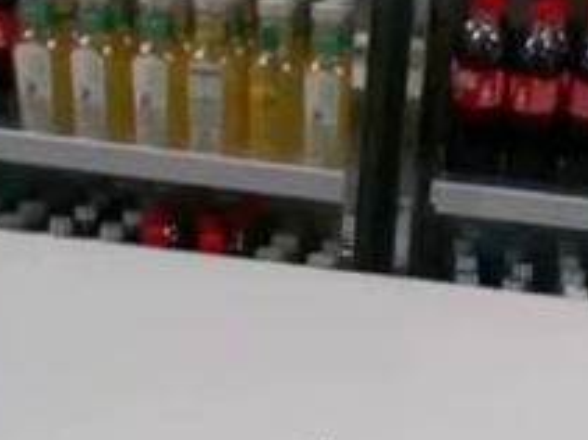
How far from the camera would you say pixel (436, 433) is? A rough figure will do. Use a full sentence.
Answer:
In camera coordinates, pixel (436, 433) has a depth of 47 cm.
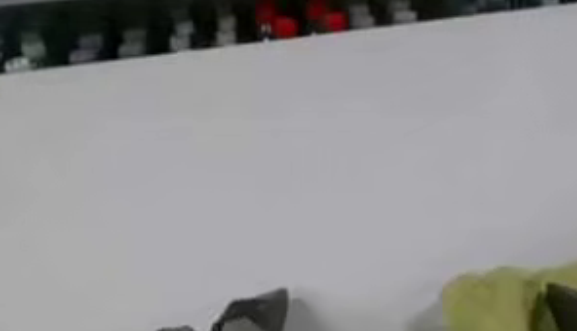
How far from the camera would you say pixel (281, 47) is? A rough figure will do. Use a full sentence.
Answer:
In camera coordinates, pixel (281, 47) has a depth of 42 cm.
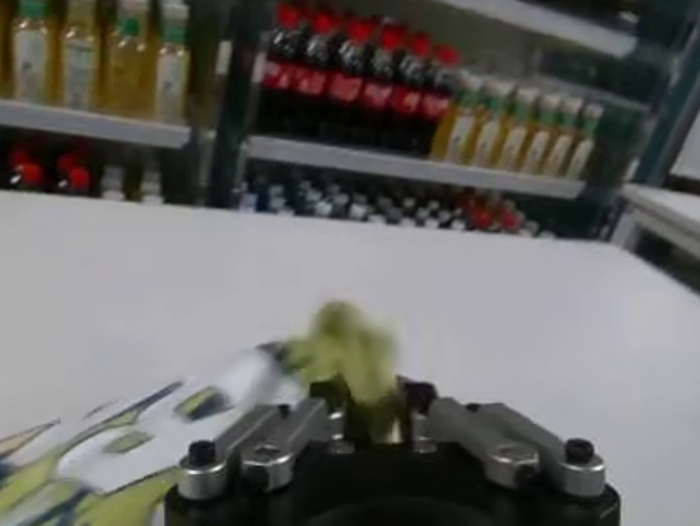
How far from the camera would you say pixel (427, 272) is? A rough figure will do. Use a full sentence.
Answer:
In camera coordinates, pixel (427, 272) has a depth of 57 cm.
